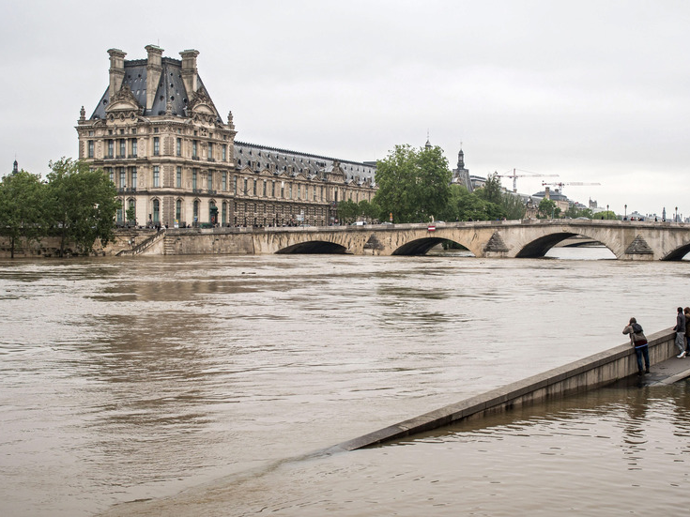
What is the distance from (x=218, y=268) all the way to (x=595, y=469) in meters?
48.4

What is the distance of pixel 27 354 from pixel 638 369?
12629 mm

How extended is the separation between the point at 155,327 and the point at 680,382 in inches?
550

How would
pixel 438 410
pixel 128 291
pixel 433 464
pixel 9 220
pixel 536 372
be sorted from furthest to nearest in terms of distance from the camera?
pixel 9 220, pixel 128 291, pixel 536 372, pixel 438 410, pixel 433 464

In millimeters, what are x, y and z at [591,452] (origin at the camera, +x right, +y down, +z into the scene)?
(3041, 2395, 10749)

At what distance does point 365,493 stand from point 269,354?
1014 cm

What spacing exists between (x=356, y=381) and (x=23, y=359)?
729cm

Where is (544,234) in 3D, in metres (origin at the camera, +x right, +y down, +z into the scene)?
(16.92, -2.06, 73.98)

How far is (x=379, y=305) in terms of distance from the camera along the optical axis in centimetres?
3109

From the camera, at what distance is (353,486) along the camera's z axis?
941 cm

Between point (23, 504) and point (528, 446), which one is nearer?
point (23, 504)

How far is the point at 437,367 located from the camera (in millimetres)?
17282

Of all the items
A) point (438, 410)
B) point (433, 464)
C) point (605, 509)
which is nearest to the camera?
point (605, 509)

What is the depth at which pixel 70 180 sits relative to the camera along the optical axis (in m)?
76.7

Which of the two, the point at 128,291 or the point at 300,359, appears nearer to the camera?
the point at 300,359

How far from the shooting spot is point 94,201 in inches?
3041

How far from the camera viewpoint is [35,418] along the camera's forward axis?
12.9m

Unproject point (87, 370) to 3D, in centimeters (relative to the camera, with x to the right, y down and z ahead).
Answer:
(-493, 214, 1713)

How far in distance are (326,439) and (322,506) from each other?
2.84 m

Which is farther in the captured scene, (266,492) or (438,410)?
(438,410)

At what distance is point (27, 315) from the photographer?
88.8ft

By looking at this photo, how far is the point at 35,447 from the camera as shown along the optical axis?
37.0 ft

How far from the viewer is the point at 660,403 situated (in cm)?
1378
